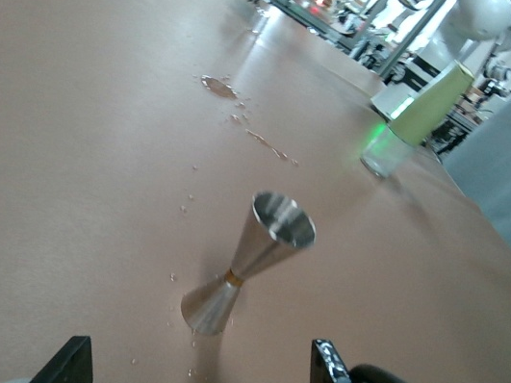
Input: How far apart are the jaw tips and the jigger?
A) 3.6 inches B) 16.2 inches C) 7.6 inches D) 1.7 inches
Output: A
